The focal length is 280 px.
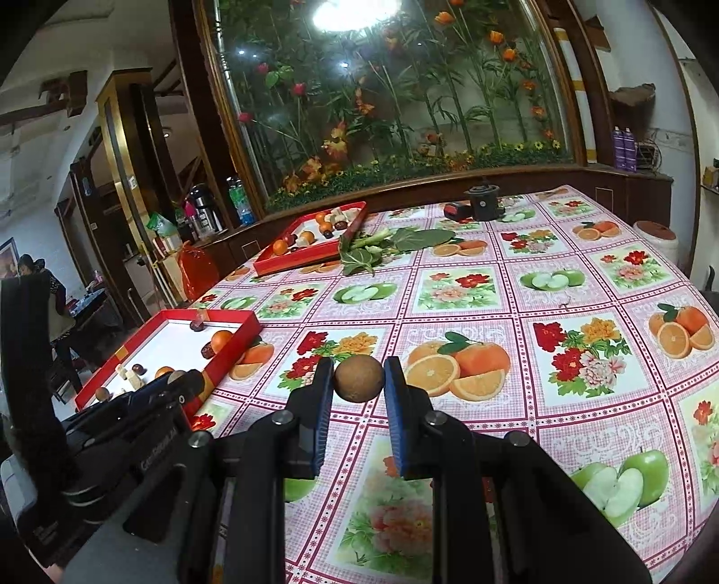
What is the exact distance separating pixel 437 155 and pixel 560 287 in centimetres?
115.9

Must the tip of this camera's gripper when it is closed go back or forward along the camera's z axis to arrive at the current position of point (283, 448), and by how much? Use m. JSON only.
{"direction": "back", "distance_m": 0.063}

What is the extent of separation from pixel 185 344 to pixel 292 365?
21.5 centimetres

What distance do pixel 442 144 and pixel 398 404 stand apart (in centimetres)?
137.8

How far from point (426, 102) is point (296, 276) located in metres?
1.146

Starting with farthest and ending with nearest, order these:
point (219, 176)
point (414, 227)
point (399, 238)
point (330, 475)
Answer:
point (219, 176) → point (414, 227) → point (399, 238) → point (330, 475)

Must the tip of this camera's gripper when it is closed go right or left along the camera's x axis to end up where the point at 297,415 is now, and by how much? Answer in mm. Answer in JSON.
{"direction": "left", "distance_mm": 19}

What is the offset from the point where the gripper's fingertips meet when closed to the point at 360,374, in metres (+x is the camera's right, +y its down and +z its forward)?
(0.000, -0.007, -0.026)

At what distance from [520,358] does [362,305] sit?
0.640ft

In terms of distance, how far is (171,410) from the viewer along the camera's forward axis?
4.23 inches

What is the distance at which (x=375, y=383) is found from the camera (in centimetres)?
10.4

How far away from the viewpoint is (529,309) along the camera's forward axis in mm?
238

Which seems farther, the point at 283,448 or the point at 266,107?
the point at 266,107

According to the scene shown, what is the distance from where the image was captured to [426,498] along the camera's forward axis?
0.127 m

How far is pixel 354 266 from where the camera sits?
1.414ft

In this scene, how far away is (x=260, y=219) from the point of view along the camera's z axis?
1.520 meters

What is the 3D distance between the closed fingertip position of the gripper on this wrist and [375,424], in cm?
8.3

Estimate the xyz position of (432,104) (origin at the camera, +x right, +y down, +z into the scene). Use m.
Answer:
(0.365, -0.919, 1.061)

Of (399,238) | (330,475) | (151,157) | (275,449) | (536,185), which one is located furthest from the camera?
(151,157)

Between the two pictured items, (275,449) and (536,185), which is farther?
(536,185)

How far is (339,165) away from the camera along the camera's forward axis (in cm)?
131.4

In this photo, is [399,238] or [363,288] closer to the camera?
[363,288]

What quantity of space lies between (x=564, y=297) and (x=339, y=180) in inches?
51.95

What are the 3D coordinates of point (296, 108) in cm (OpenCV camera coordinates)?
(-31.3, -99.3, 119.4)

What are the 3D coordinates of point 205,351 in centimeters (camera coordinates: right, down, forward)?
(-19.3, 7.0, 31.3)

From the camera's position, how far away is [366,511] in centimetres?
12.9

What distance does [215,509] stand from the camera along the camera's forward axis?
4.5 centimetres
